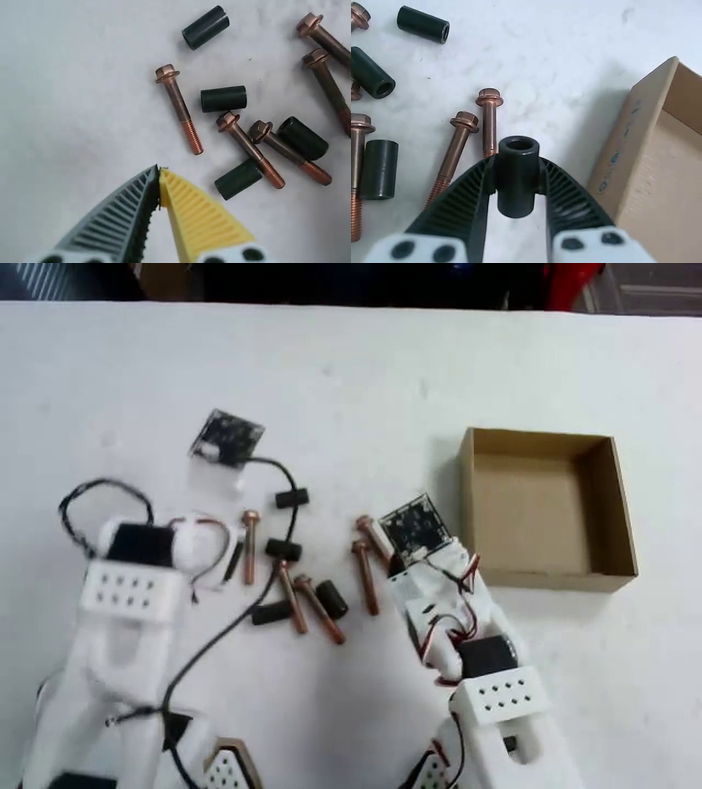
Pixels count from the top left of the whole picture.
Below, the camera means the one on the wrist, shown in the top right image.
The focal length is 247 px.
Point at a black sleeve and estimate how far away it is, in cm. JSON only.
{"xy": [517, 178], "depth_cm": 12.0}
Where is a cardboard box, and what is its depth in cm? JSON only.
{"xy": [658, 163], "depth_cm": 22.1}
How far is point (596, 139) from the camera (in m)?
0.216
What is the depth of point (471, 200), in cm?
9.9
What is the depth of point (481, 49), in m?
0.220
